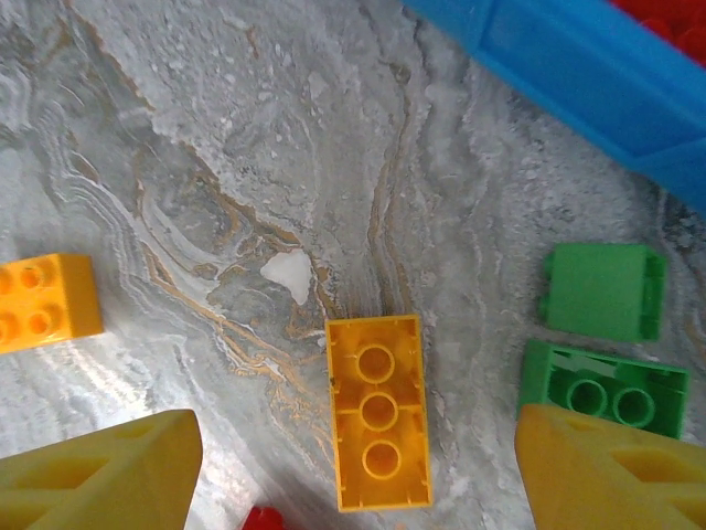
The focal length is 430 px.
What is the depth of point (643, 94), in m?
0.12
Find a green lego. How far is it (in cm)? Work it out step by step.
Pixel: (607, 287)
Edges: (550, 284), (662, 296)
Size in pixels = sqrt((662 - 550)^2 + (296 - 284)^2) = 113 px
Actual size: about 4.0 cm
Depth = focal length * actual size / size in pixels = 430 * 4.0 / 113 = 15.2 cm
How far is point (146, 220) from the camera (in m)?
0.17
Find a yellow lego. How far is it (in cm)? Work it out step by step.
Pixel: (378, 405)
Edges: (372, 318), (385, 508)
Size in pixels = sqrt((385 - 372)^2 + (508 - 318)^2) = 190 px
Actual size: about 6.3 cm
Depth = focal length * actual size / size in pixels = 430 * 6.3 / 190 = 14.3 cm
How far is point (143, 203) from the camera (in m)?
0.17
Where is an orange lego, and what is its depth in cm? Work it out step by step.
Pixel: (47, 292)
Edges: (35, 257), (52, 341)
Size in pixels = sqrt((52 - 35)^2 + (341 - 257)^2) = 86 px
Actual size: about 3.1 cm
Depth = focal length * actual size / size in pixels = 430 * 3.1 / 86 = 15.5 cm
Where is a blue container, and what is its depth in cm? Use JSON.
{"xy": [607, 76], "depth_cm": 12.1}
